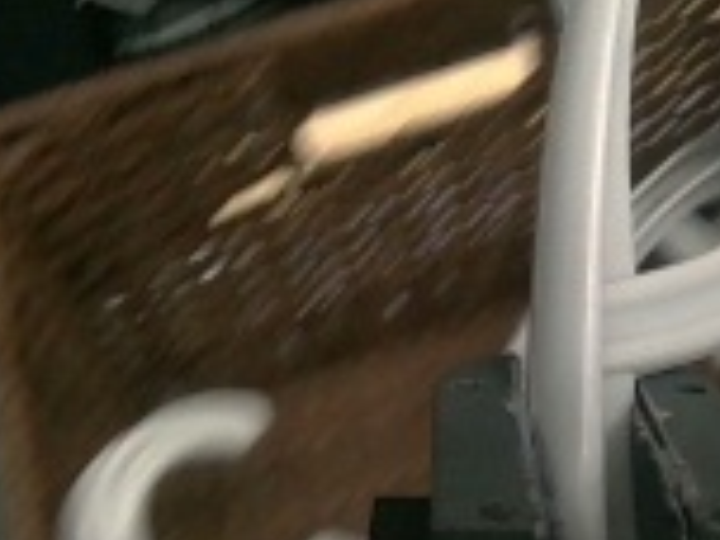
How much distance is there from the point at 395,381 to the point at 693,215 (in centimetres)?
11.9

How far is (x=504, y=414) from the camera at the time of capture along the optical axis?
95 mm

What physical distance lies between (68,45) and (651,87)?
96.3 centimetres

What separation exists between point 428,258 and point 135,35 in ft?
4.41

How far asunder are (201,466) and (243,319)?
5.4 centimetres

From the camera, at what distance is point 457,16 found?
0.32 m

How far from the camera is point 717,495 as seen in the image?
0.251 ft

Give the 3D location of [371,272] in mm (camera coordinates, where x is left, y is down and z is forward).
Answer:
(-5, 1, 370)

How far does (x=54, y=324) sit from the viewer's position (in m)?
0.29

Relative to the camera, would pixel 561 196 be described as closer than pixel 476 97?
Yes

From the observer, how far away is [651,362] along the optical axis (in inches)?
3.72

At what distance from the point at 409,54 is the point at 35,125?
0.11 meters

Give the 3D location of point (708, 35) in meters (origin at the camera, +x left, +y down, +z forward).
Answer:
(-0.122, -0.081, 0.355)

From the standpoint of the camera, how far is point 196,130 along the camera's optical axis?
12.38 inches

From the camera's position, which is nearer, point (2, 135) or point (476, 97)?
point (2, 135)

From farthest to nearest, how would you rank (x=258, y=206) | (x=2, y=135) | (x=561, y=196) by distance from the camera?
(x=258, y=206) → (x=2, y=135) → (x=561, y=196)

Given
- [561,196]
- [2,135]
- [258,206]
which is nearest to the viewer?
[561,196]

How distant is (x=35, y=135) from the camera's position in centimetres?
29.8

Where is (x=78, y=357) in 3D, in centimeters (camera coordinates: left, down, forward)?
(8.0, 2.6, 30.4)

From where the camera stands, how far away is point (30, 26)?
1.18 m

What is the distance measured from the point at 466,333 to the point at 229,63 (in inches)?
5.01

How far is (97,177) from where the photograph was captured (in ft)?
1.02

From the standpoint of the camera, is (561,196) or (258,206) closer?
(561,196)
